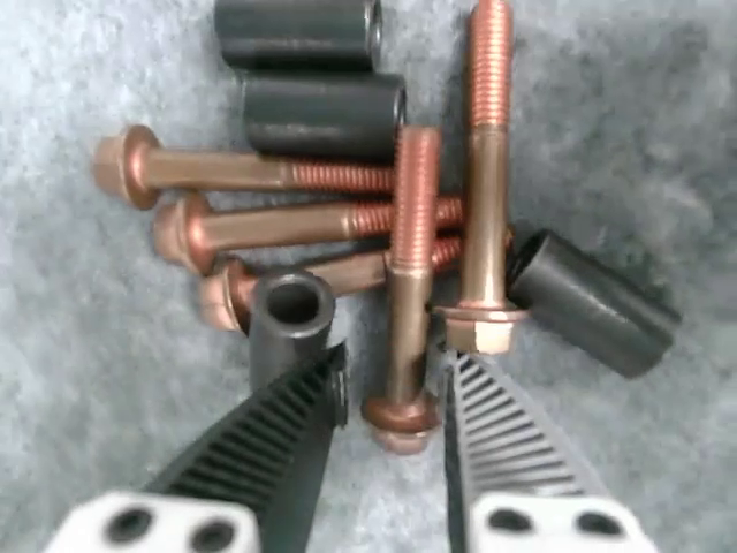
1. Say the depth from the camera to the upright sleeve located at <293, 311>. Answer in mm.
116 mm
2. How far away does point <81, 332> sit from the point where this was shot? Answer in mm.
143 mm
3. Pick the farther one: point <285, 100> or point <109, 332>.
Point <109, 332>
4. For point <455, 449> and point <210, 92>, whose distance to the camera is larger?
Point <210, 92>
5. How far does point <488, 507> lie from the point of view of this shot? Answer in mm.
74 mm
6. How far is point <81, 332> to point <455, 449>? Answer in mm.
108 mm
